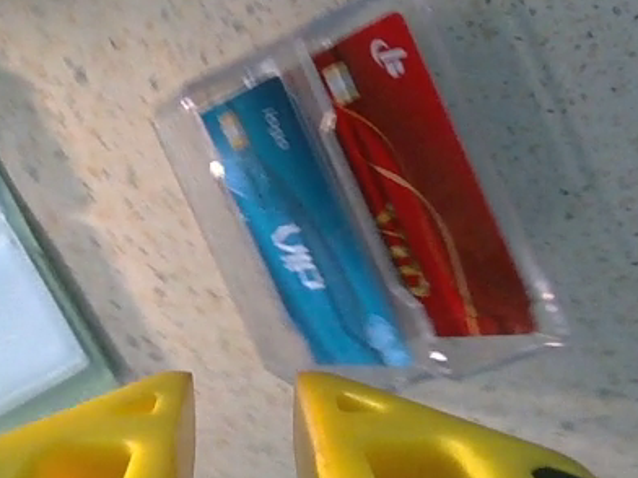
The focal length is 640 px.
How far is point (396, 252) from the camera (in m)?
0.172
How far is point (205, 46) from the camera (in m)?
0.221
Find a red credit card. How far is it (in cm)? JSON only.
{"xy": [415, 176], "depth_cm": 16.9}
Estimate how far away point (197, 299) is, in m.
0.229
